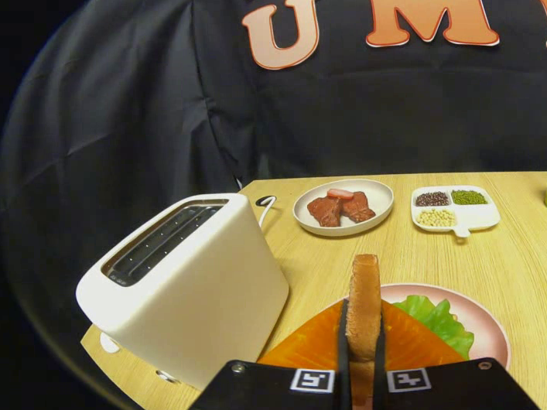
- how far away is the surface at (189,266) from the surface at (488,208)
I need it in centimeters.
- It comes to 47 centimeters.
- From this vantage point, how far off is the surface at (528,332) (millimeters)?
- Its depth is about 127 millimeters.
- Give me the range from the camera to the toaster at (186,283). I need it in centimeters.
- 18 centimeters or so.
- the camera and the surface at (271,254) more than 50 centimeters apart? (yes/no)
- no
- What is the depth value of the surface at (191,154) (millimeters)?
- It's about 960 millimeters away.
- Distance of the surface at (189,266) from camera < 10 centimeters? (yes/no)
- no
